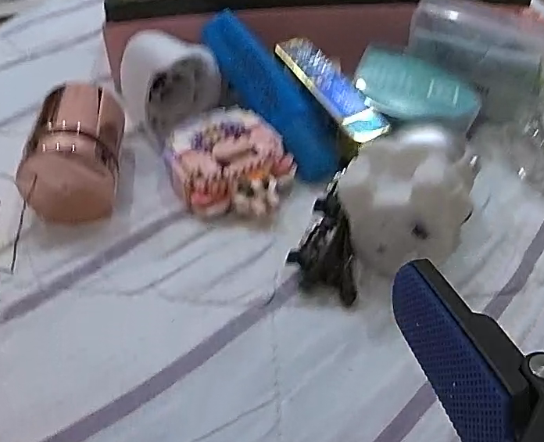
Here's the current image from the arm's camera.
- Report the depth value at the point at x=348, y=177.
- 7.1 inches
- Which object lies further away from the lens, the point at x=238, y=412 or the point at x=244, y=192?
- the point at x=244, y=192
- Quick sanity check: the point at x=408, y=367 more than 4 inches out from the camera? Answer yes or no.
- yes
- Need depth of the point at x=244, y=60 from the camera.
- 9.3 inches
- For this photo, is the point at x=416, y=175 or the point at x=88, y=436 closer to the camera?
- the point at x=88, y=436
